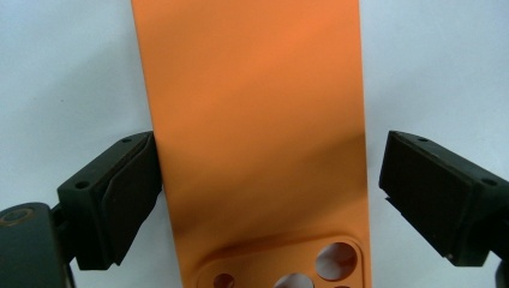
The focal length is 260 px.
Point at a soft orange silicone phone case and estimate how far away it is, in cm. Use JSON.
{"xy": [251, 63], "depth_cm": 8.1}
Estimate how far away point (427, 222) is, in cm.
7.1
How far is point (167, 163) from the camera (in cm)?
8.4
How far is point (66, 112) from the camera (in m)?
0.093
